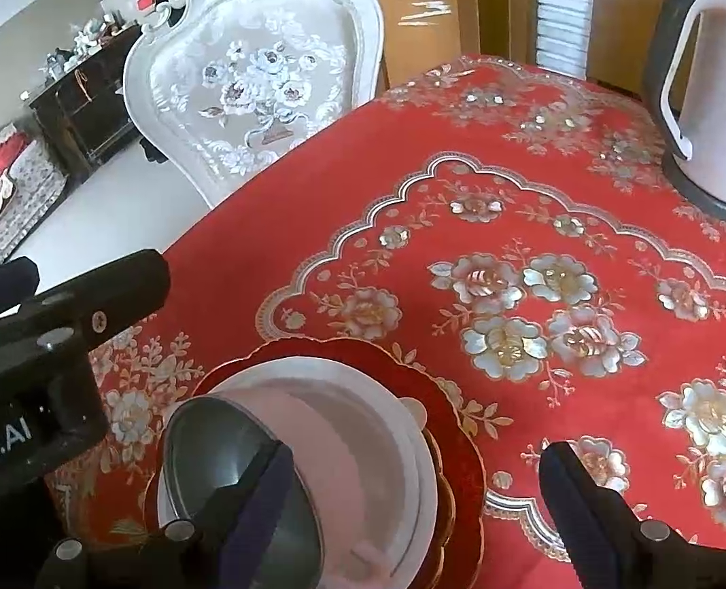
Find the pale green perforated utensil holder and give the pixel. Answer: not in view
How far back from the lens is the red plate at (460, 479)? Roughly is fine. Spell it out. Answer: seven inches
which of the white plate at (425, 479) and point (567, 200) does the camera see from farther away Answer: point (567, 200)
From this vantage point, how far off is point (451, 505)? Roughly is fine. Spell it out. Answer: seven inches
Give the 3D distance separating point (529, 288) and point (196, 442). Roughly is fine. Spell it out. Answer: ten inches
